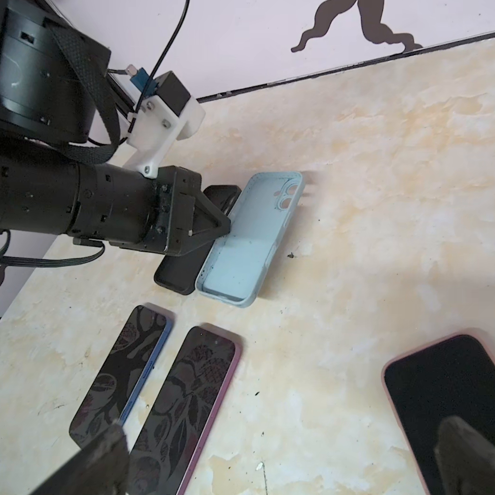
Query: If the pink-cased phone @ <478, 334> stays put and the dark phone @ <179, 419> is nudged sideways toward it, is the dark phone @ <179, 419> nudged right or left?
Result: right
Query: Looking from the camera, on which side of the dark phone @ <179, 419> would you find the pink-cased phone @ <478, 334>, right or left?
Result: right
Query: Compared with the dark phone @ <179, 419>, does the pink-cased phone @ <478, 334> have more room between it and the photo's bottom edge?
Result: yes
